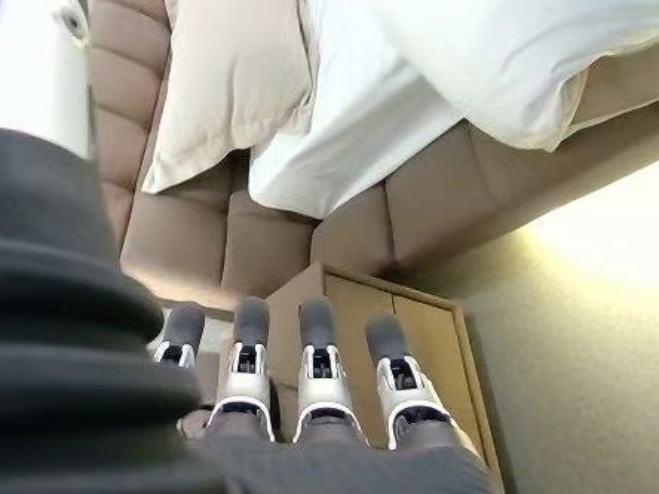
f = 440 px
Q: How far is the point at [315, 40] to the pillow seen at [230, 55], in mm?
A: 169 millimetres
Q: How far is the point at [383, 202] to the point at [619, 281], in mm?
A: 367 millimetres
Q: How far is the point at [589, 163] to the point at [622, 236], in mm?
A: 166 millimetres
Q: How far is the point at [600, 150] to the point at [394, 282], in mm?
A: 376 millimetres
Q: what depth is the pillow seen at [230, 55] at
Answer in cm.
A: 88.9 centimetres
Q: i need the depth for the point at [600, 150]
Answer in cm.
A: 61.7 centimetres
